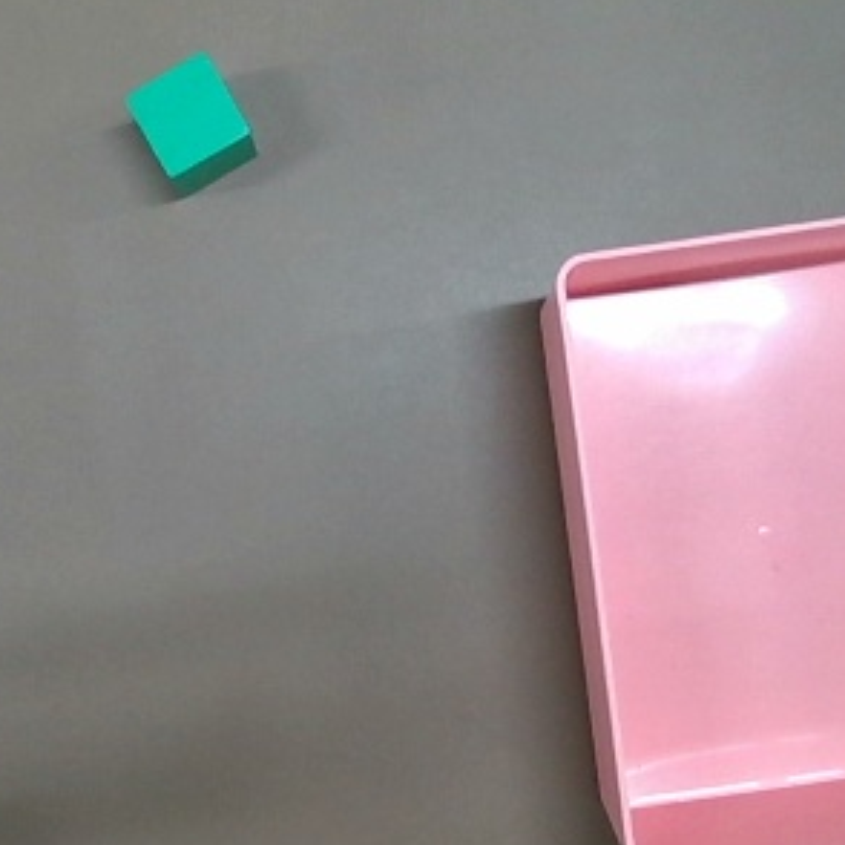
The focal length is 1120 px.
(1) For the part of the pink bin at (820, 418) to be kept by the crop, which half of the frame should be trimmed off, left or right?
Solution: Left.
(2) For someone behind the camera facing the same way, is the green cube at (194, 125) on their right-hand side?
Solution: No.
